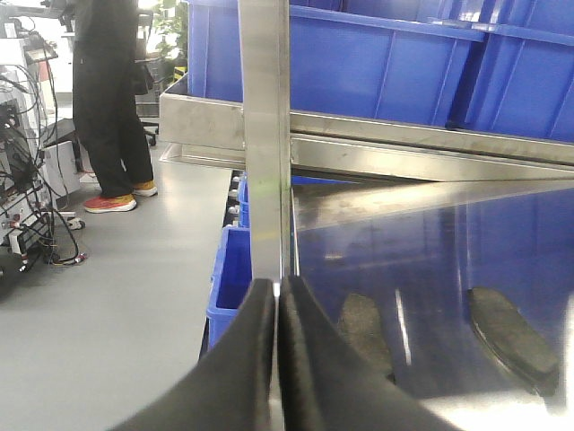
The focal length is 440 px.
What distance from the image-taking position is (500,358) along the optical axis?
32.2 centimetres

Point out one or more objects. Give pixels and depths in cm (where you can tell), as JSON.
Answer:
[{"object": "table", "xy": [421, 260], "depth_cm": 44.6}, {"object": "person", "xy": [108, 100]}]

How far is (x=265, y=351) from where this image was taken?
8.8 centimetres

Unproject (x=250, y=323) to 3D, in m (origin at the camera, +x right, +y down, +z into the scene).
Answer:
(-0.006, 0.027, 0.094)

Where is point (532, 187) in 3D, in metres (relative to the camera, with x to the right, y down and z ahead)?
(0.366, -0.013, 0.642)

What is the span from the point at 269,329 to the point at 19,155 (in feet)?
6.37

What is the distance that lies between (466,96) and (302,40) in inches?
11.62

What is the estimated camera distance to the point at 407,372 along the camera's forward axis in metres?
0.31

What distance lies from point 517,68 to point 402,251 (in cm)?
42.0

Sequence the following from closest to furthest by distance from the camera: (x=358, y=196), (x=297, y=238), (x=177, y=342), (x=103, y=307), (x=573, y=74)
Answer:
(x=297, y=238), (x=358, y=196), (x=573, y=74), (x=177, y=342), (x=103, y=307)

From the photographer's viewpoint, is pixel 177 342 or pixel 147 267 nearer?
pixel 177 342

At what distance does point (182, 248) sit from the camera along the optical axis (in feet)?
6.89

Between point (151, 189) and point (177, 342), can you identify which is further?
point (151, 189)

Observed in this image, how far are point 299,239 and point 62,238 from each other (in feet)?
6.65

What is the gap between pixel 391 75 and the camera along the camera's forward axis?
73.0 cm

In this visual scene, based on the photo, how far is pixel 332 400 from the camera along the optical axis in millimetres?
67

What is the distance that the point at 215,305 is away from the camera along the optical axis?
843mm

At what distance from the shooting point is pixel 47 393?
1318mm
